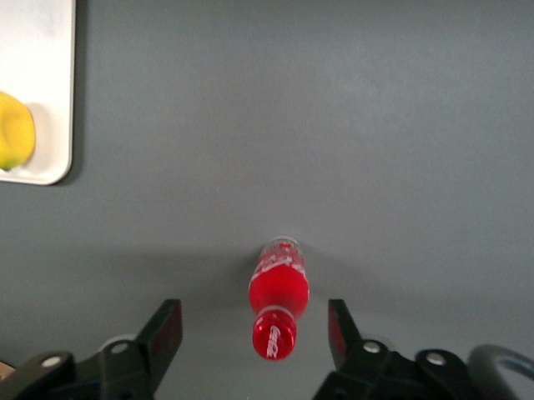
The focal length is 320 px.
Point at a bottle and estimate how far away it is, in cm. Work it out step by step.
Pixel: (279, 287)
Edges: (249, 298), (308, 298)
Apparent span = 308 - 249 = 59 px
Physical span ≈ 4.4 cm
Distance from the camera = focal length * physical span / apparent span = 320 * 4.4 / 59 = 23.9 cm
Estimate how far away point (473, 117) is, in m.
0.354
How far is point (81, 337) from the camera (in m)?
0.404
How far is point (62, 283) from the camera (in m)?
0.400
